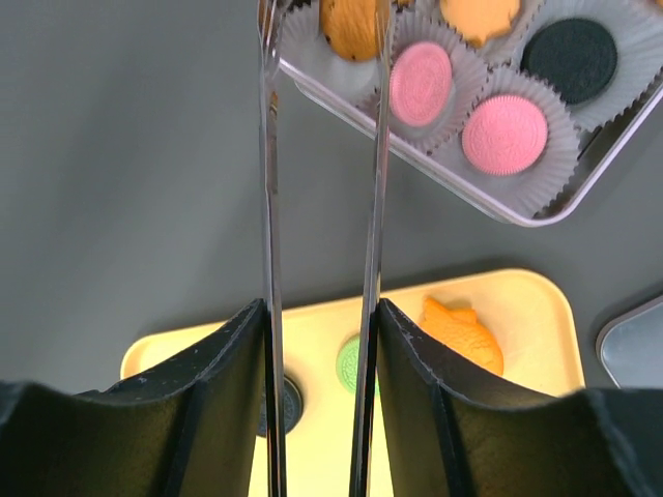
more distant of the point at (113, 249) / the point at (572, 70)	the point at (113, 249)
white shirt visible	no
